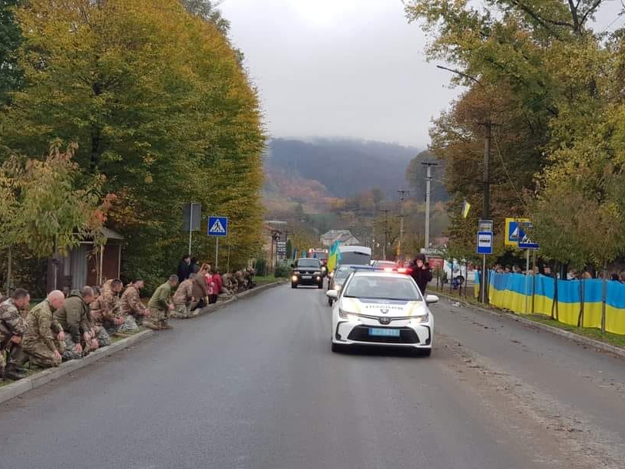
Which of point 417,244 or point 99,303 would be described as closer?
point 99,303

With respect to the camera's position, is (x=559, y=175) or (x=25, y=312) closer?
(x=25, y=312)

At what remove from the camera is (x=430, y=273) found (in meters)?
29.2

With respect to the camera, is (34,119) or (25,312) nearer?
(25,312)

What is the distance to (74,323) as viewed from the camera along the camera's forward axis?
13862 millimetres

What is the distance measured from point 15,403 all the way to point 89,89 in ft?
64.5

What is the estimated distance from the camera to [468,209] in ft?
139

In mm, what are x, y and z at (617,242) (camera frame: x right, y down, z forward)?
(7328, 194, 20935)

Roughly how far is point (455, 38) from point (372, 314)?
20389 millimetres

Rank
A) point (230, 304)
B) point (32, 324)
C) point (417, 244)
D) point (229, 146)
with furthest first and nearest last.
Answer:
point (417, 244), point (229, 146), point (230, 304), point (32, 324)

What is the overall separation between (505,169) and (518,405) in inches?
1291

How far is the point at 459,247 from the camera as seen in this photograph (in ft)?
142

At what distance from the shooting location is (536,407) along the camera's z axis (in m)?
10.3

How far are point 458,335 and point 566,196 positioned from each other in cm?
643

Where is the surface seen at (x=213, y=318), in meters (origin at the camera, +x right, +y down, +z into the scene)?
(-2.77, 2.37, 24.25)

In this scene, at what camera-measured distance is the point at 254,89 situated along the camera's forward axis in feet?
160

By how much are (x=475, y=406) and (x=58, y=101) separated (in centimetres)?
2127

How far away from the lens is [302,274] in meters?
54.3

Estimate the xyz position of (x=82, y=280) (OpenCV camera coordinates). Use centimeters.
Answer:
(-843, 168, 3152)

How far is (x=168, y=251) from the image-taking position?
125 ft

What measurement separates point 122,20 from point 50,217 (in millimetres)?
14596

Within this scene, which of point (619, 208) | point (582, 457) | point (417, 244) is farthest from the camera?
point (417, 244)

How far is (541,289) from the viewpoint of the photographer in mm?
31626
